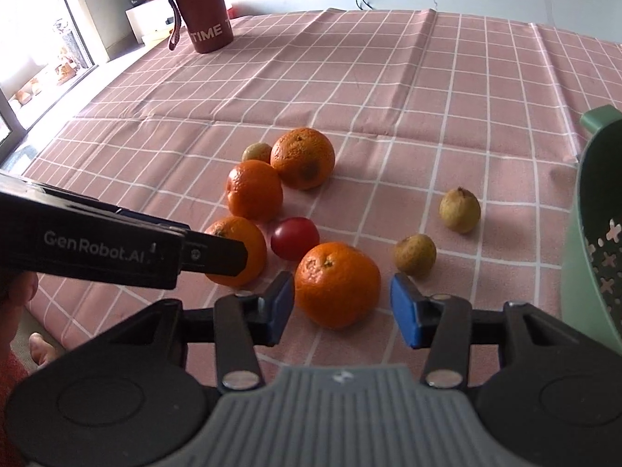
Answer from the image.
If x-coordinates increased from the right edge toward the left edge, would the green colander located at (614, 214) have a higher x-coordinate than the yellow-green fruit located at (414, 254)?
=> no
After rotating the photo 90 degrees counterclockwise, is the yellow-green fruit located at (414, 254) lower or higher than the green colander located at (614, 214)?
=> lower
